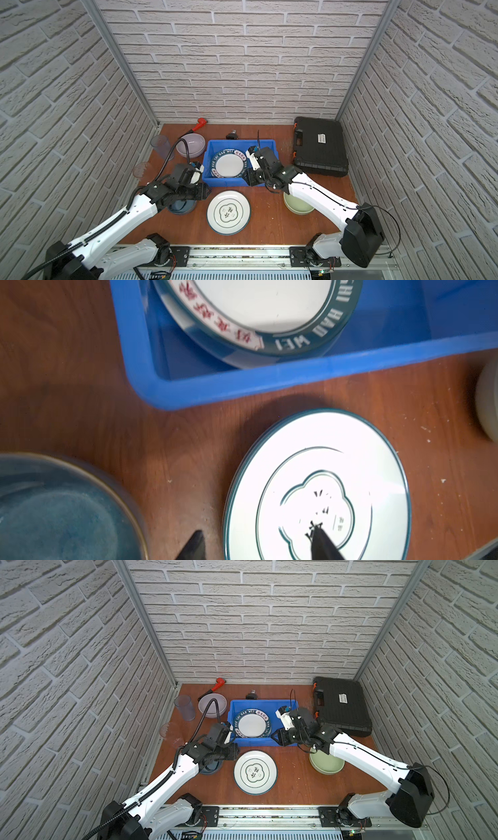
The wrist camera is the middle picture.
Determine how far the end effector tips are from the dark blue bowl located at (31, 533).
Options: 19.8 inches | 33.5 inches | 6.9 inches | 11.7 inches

6.9 inches

